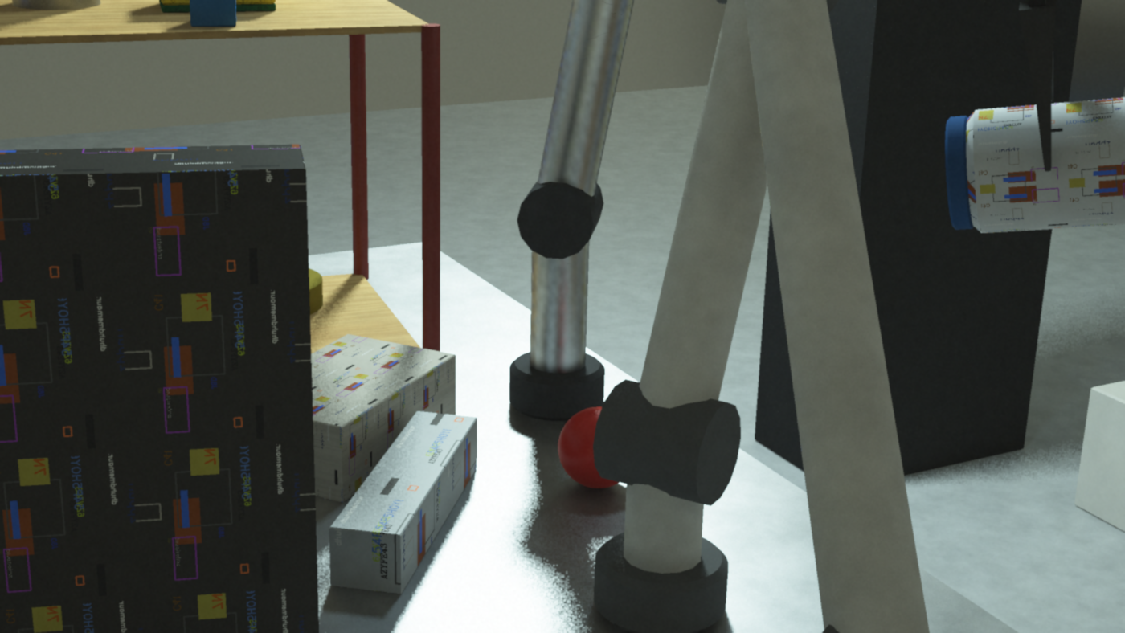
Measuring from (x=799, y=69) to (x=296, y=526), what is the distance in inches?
14.35

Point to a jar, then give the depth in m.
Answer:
(1016,176), 1.110 m

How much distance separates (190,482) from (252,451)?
35 mm

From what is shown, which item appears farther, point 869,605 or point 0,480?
point 0,480

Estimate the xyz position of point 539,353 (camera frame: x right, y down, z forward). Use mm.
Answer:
(-18, 28, 1227)

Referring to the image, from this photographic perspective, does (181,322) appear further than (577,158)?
No

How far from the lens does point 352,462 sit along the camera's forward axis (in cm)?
108.3

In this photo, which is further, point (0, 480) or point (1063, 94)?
point (1063, 94)

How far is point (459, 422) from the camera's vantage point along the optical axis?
3.664 feet

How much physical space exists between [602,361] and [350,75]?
378 millimetres

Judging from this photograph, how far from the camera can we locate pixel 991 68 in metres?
2.861

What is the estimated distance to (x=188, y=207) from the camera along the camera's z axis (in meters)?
0.775

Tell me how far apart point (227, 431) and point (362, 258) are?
73.7 centimetres

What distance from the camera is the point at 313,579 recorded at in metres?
0.853

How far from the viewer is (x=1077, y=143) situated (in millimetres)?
1097

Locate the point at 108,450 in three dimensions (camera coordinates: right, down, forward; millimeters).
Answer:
(-230, 68, 807)

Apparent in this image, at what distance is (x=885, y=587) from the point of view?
705 millimetres

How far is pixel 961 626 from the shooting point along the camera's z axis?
0.944 meters
